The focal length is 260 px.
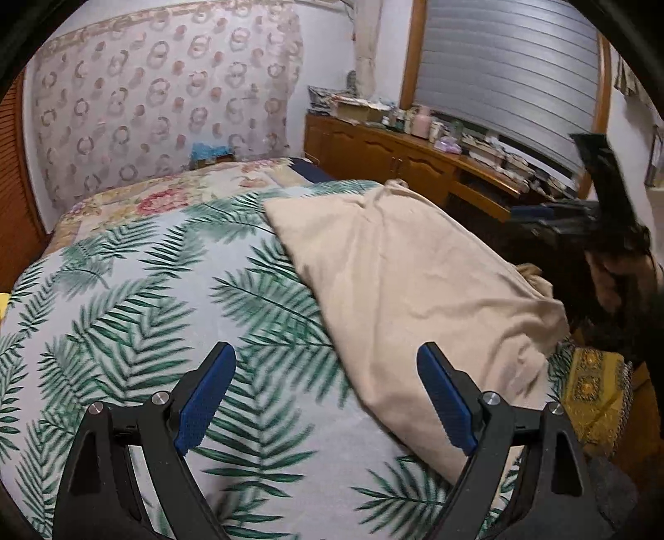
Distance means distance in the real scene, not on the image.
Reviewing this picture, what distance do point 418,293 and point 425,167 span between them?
1.253 metres

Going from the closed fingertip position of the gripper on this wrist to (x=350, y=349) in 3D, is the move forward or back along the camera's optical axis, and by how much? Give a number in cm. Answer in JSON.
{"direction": "forward", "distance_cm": 3.9}

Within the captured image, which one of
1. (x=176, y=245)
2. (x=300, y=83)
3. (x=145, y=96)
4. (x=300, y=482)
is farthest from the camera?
(x=300, y=83)

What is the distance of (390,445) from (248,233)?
0.248 meters

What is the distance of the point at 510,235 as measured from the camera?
26.4 cm

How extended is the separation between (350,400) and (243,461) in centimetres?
7.7

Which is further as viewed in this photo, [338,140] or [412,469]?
[338,140]

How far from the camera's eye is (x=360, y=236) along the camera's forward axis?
0.285 m

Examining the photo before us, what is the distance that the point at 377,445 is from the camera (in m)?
0.128

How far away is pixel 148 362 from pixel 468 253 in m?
0.335

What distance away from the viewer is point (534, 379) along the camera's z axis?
14.5cm

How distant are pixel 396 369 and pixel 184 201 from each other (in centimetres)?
104.2

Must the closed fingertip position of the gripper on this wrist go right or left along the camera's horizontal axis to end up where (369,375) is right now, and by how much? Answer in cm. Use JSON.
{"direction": "right", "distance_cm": 2.8}

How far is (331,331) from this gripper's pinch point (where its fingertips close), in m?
0.054

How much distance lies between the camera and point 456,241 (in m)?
0.287

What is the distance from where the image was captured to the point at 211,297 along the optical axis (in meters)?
0.200

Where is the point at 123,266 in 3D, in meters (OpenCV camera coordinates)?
(-0.214, -0.013, 0.209)

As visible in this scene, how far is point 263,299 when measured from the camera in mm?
208

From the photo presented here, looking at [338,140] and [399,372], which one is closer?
[399,372]

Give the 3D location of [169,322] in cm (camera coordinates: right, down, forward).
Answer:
(-12.3, 3.5, 17.2)

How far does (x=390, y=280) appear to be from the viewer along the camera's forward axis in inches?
9.05

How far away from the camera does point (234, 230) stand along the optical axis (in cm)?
28.0

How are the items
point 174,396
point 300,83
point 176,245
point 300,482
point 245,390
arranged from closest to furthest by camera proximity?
point 174,396 < point 300,482 < point 245,390 < point 176,245 < point 300,83

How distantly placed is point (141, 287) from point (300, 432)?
18.6 centimetres

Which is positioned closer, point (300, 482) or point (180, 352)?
point (300, 482)

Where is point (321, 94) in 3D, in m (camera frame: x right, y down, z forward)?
(-0.037, -1.503, 1.709)

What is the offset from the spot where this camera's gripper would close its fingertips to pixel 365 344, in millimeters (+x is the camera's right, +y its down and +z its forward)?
(28, 11, 43)
